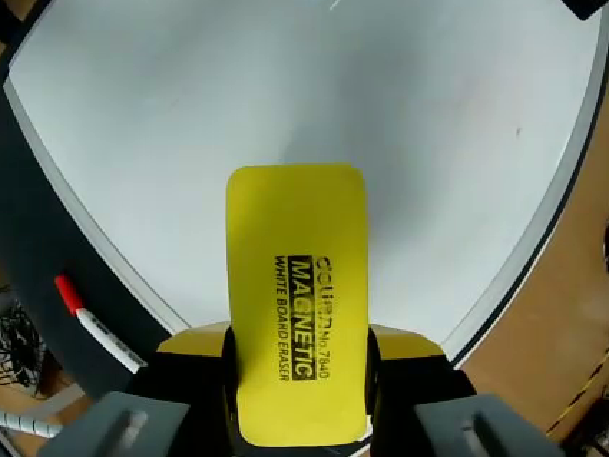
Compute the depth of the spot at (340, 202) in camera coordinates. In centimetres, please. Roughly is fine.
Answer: approx. 10 centimetres
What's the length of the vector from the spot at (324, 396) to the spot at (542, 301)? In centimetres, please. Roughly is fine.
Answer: approx. 22 centimetres
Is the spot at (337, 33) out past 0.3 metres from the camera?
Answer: no
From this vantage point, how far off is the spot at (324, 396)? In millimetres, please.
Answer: approx. 91 millimetres
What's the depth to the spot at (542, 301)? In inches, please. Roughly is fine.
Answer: approx. 8 inches
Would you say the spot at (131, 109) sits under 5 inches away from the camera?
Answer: no
